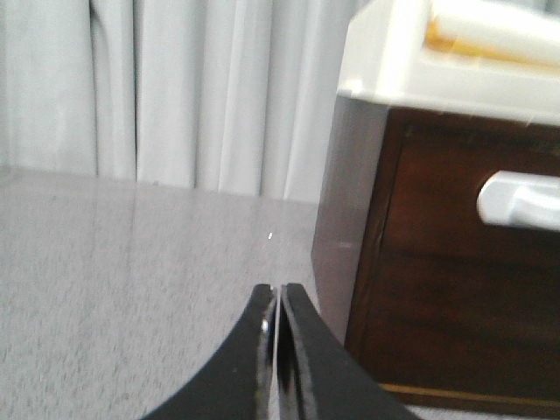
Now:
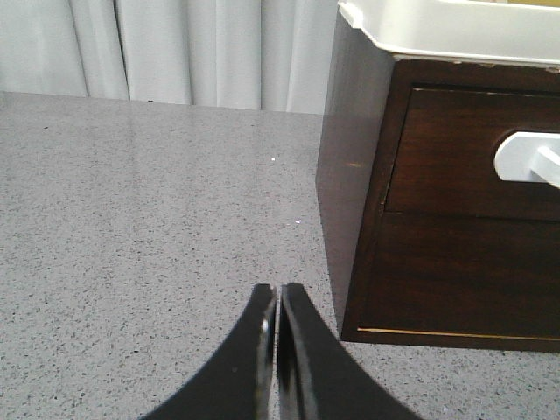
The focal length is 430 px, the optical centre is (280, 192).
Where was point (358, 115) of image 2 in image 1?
[355, 168]
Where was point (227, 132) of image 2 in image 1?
[227, 211]
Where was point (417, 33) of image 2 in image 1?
[408, 88]
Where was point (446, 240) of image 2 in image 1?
[441, 282]
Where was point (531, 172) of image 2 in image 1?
[512, 213]
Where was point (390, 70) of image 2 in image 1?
[385, 116]
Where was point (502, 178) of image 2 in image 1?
[488, 219]
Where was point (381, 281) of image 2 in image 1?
[379, 325]
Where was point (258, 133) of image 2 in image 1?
[257, 213]
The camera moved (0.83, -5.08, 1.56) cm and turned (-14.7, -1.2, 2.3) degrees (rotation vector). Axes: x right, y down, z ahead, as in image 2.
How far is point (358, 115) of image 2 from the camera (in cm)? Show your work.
Same point in image 1: (355, 168)
Lens distortion: small
Without the rotation = (355, 168) rotated by (14.7, 1.2, -2.3) degrees = (365, 49)
Shift in y = 49 - 115 = -66 px
Pixels from centre = 49 - 192 = -143 px
Depth = (focal length * move down - pixels from centre * move ahead) / shift = (430 * (-5.08) - (-143) * 1.56) / (-66) = (-2184.4 - (-223.08)) / (-66) = -1961.32 / (-66) = 29.7 cm
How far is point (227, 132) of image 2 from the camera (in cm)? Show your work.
Same point in image 1: (227, 211)
Lens distortion: small
Without the rotation = (227, 211) rotated by (14.7, 1.2, -2.3) degrees = (234, 101)
Shift in y = 101 - 132 = -31 px
Pixels from centre = 101 - 192 = -91 px
Depth = (focal length * move down - pixels from centre * move ahead) / shift = (430 * (-5.08) - (-91) * 1.56) / (-31) = (-2184.4 - (-141.96)) / (-31) = -2042.44 / (-31) = 65.9 cm
